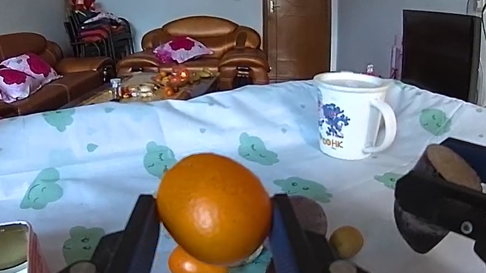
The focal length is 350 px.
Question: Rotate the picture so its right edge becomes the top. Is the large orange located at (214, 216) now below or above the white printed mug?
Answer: Below

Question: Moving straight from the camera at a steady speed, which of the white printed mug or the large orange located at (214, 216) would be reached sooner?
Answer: The large orange

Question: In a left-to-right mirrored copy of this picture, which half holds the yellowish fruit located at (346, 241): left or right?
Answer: Left

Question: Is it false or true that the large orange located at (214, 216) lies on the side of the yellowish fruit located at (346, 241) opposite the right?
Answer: True

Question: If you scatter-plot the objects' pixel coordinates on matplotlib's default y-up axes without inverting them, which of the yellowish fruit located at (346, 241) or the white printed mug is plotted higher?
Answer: The yellowish fruit

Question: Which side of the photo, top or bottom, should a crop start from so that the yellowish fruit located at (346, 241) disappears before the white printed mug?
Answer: Bottom

